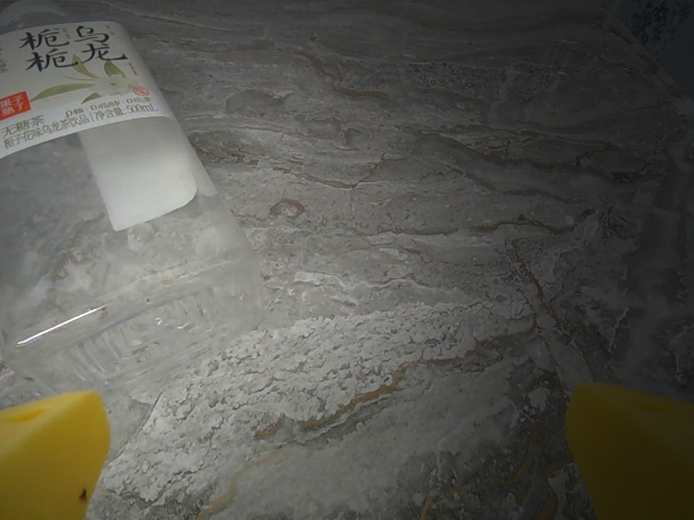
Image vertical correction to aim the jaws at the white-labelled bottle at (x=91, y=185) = Up.
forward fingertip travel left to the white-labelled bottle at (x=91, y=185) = 7.2 centimetres.
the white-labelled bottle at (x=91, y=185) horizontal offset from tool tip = Left by 7.8 centimetres.
